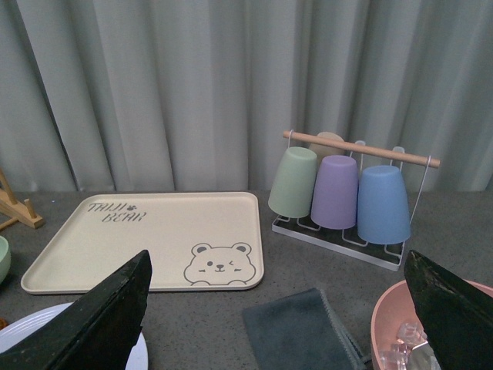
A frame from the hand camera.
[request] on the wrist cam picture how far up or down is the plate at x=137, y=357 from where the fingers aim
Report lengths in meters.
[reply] 0.265 meters down
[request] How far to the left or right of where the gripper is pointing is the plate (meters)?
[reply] 0.131 meters to the left
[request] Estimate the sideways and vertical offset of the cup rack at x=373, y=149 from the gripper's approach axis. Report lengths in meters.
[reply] 0.195 meters to the right, then 0.121 meters down
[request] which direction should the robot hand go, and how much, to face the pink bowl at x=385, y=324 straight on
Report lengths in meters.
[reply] 0.148 meters to the right, then 0.236 meters down
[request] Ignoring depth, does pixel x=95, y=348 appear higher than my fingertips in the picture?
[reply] no
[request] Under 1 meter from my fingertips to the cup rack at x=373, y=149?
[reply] yes
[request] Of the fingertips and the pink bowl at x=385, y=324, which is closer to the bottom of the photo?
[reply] the pink bowl at x=385, y=324
